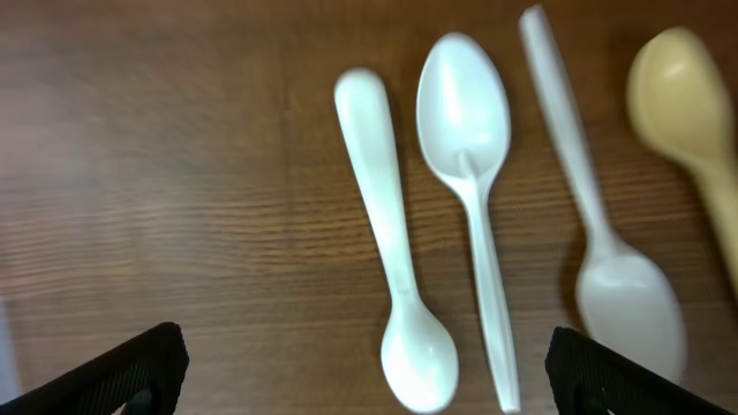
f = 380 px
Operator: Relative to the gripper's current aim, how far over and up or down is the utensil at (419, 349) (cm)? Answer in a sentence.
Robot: I'd say 2.4 centimeters to the right and 5.8 centimeters down.
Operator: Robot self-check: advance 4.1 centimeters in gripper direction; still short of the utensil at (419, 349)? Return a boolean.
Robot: True
